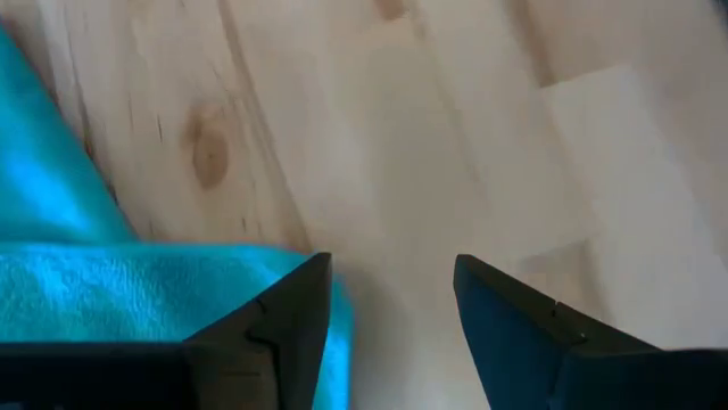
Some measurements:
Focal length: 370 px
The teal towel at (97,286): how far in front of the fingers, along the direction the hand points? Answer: 3.9 centimeters
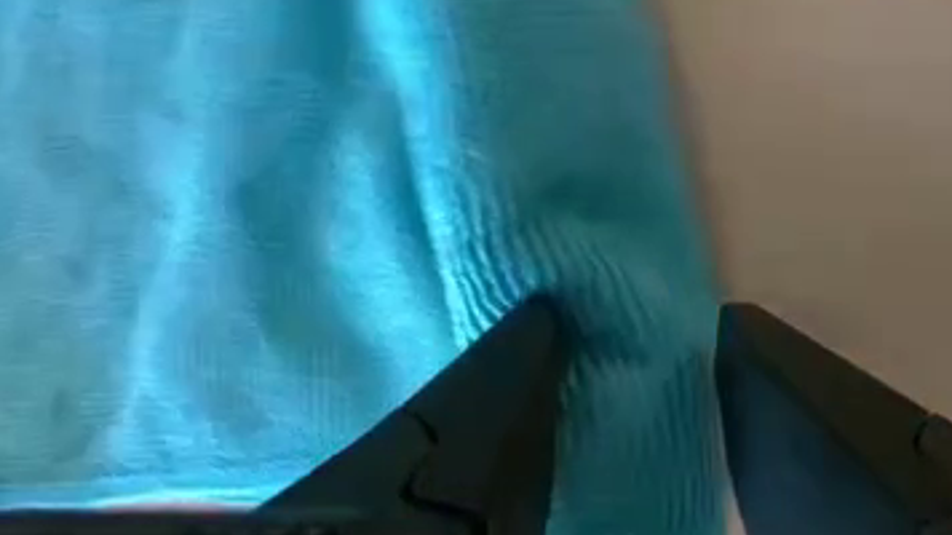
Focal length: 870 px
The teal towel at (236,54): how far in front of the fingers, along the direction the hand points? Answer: 6.6 centimeters
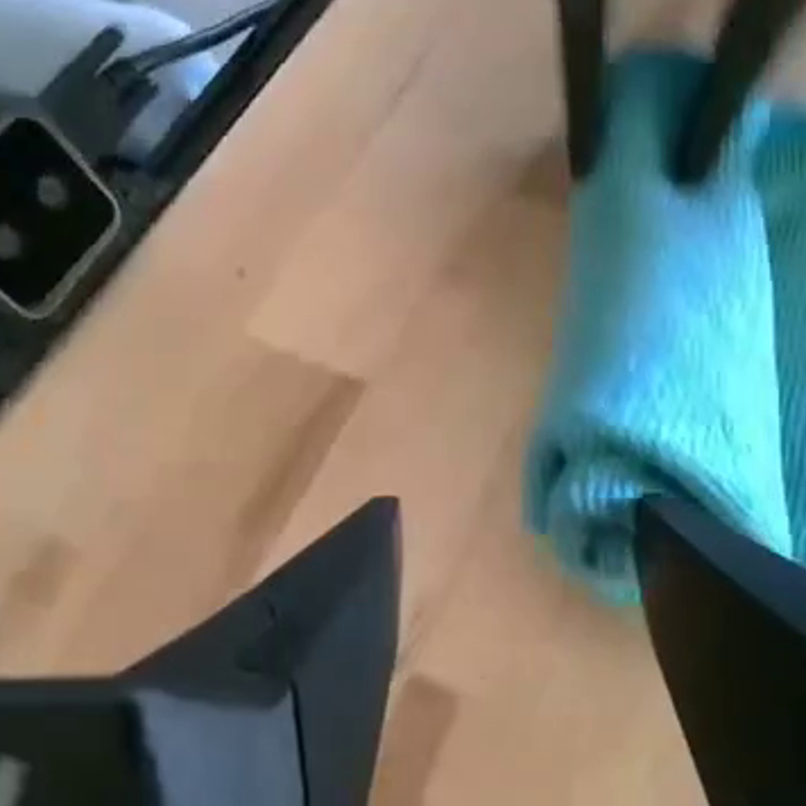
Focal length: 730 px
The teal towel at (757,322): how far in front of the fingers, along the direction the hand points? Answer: 4.7 centimeters
